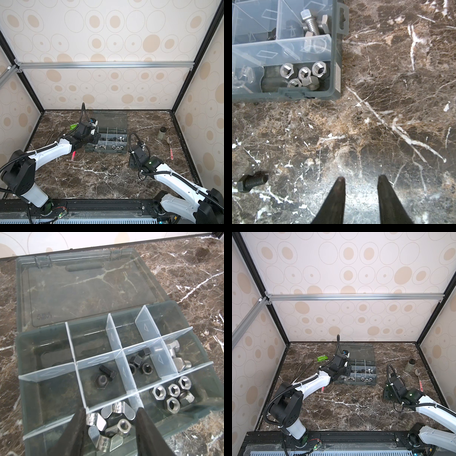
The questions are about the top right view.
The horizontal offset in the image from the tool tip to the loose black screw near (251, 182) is 16.6 centimeters to the left.
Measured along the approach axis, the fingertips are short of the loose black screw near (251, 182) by 6.5 centimeters.
